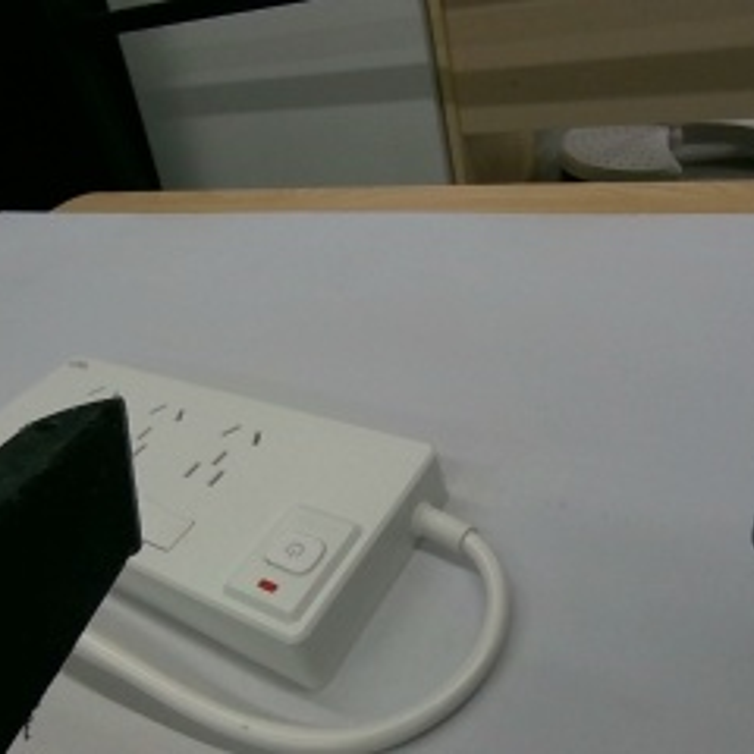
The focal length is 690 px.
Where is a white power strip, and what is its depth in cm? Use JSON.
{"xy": [281, 494], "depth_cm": 23.6}
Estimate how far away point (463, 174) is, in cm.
154.9
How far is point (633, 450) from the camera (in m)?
0.254
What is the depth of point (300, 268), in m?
0.435
